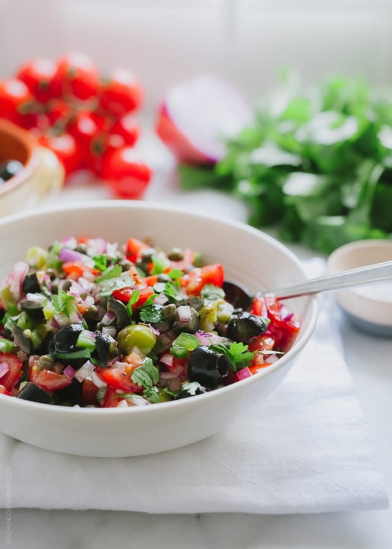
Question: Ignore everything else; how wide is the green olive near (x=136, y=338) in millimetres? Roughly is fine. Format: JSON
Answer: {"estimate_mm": 20}

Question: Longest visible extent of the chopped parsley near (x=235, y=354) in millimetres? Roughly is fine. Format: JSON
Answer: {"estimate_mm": 22}

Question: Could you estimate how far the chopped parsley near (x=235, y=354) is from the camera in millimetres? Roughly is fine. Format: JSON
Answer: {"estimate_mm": 470}

